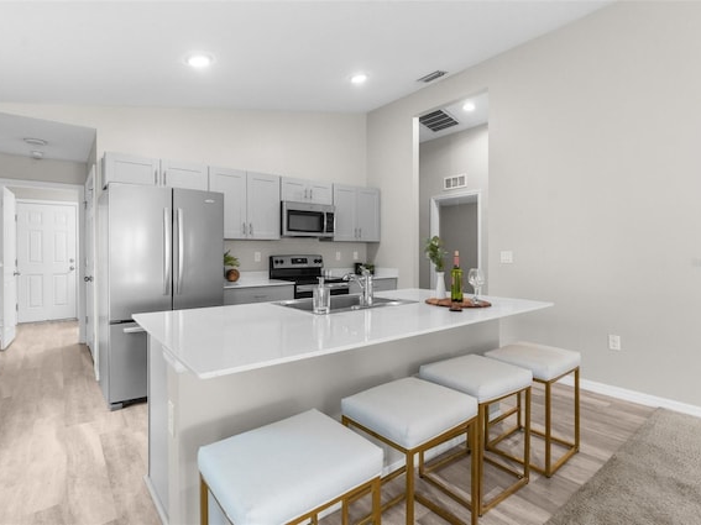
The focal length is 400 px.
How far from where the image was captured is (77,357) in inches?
174

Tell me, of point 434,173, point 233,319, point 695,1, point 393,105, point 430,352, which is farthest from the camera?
point 434,173

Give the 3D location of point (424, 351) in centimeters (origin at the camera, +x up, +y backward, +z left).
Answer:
(-50, -224, -41)

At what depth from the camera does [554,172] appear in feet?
11.7

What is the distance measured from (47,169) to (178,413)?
4.85 metres

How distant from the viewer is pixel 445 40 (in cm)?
342

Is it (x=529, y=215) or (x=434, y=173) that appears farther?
(x=434, y=173)

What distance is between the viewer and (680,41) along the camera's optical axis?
2.86 m

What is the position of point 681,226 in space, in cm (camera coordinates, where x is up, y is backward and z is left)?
(25, -289, -234)

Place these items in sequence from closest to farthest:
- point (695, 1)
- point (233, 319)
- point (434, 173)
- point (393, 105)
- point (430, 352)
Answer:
point (233, 319) < point (430, 352) < point (695, 1) < point (393, 105) < point (434, 173)

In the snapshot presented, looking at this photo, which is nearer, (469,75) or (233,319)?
(233,319)

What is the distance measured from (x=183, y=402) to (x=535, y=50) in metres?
4.00

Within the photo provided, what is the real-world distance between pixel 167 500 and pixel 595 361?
3.25 m

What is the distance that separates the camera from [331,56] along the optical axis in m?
3.35

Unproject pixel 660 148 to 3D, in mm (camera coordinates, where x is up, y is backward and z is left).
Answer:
(829, -2970, -2261)

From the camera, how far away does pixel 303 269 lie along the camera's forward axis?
15.6ft

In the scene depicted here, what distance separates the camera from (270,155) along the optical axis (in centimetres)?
468

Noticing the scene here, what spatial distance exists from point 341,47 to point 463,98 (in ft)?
5.37

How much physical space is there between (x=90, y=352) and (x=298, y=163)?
333 centimetres

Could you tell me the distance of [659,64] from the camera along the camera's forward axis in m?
2.96

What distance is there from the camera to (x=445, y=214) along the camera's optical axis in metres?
6.16

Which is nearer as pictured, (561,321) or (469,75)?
(561,321)

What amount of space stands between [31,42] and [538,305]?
3.31m
